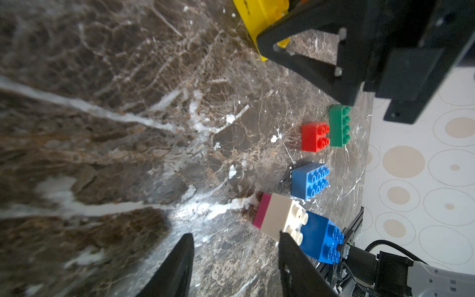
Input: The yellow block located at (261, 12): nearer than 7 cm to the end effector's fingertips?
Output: no
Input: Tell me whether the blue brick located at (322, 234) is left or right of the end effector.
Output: I'm going with right.
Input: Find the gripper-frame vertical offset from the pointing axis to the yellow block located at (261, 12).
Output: Move 0.115 m up.
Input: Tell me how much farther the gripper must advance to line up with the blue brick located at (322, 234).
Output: I'd say 0.029 m.
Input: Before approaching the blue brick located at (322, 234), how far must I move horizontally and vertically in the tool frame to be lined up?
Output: You'd move 0.072 m right and 0.032 m down.
